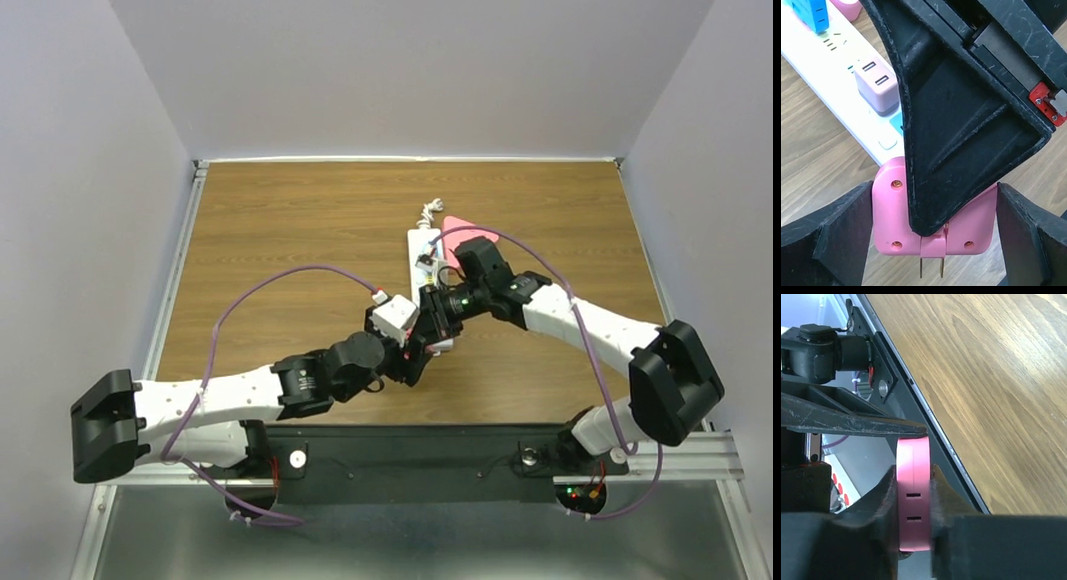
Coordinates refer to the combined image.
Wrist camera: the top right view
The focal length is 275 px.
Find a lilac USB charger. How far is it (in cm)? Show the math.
Pixel: (876, 85)
Opposite edges: (859, 62), (898, 106)
Apparent size = sqrt((898 - 859)^2 + (106 - 62)^2) = 59 px
Real size: about 5.4 cm
Depth = focal length * real size / apparent size = 275 * 5.4 / 59 = 25.2 cm
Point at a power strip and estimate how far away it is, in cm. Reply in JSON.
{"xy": [812, 64], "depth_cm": 28.1}
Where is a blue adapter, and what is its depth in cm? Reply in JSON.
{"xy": [805, 4], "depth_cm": 25.7}
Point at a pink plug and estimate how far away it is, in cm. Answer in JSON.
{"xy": [889, 221], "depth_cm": 14.0}
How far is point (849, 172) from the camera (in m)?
0.285
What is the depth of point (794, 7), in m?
0.284
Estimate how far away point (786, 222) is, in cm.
25.9
